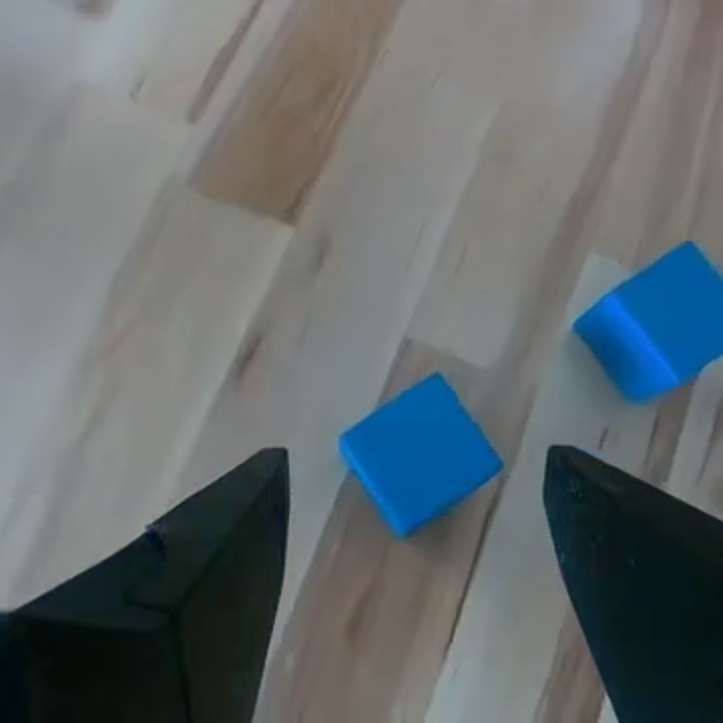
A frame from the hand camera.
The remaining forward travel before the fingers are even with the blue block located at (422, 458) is 46 millimetres.
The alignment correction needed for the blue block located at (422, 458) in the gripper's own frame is 4 millimetres right and 20 millimetres down.
